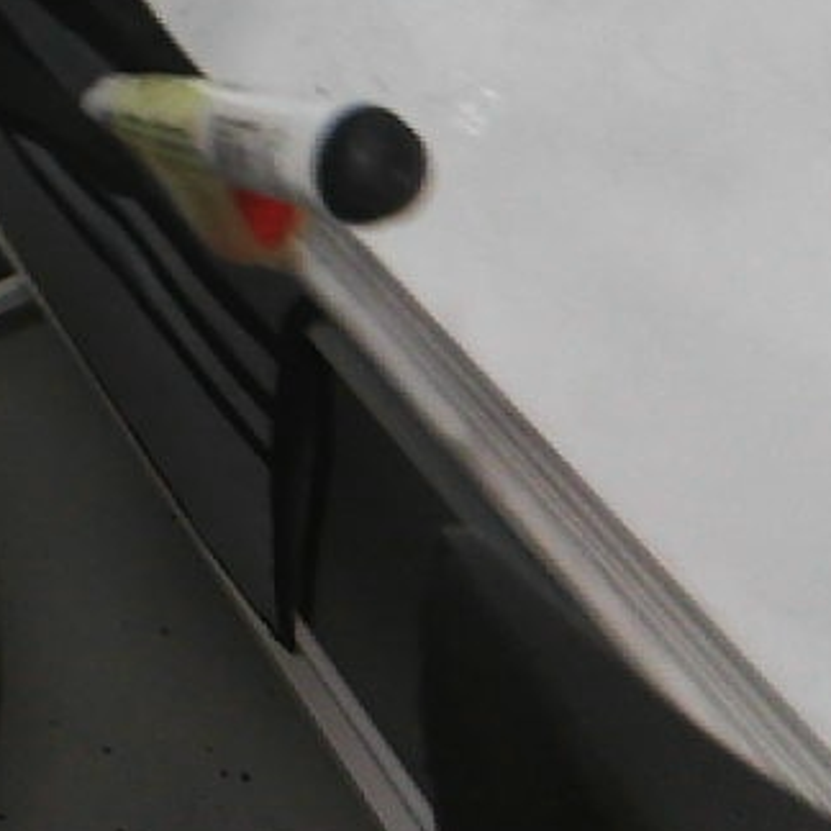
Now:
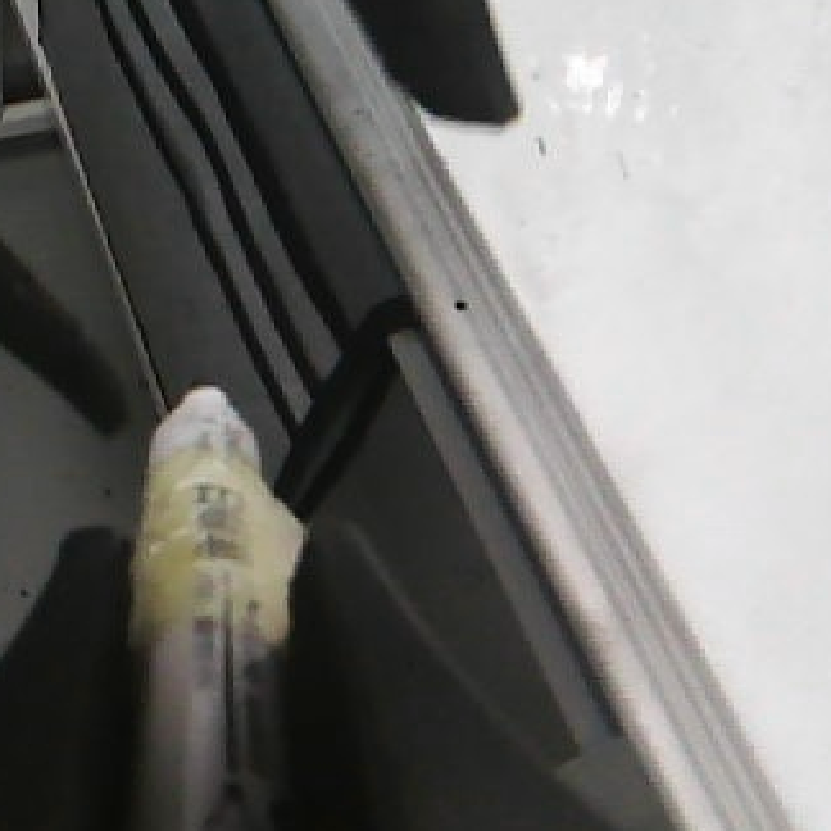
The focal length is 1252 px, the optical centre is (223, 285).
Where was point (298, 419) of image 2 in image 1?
[267, 443]
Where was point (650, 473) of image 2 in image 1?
[487, 331]
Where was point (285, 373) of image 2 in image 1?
[244, 404]
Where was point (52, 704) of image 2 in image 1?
on the gripper
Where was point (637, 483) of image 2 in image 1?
[480, 343]
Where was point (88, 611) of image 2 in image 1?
on the gripper
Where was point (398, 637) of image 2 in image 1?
on the gripper
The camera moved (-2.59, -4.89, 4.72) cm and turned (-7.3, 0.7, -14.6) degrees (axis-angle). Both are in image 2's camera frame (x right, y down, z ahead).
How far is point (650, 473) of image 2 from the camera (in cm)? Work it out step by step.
Same point in image 1: (487, 331)
Lens distortion: small
With the camera's turn undone = (487, 331) rotated by (7.3, -0.7, 14.6) degrees = (471, 236)
Disparity in y = 236 - 473 = -237 px
Pixels from centre = 236 - 285 = -49 px
Depth = (focal length * move down - pixels from centre * move ahead) / disparity = (1252 * (-4.89) - (-49) * 4.72) / (-237) = (-6122.28 - (-231.28)) / (-237) = -5891 / (-237) = 24.9 cm
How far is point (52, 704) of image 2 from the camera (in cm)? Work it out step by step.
Same point in image 1: it moves with the camera, so can't triangulate
Depth: about 8.3 cm
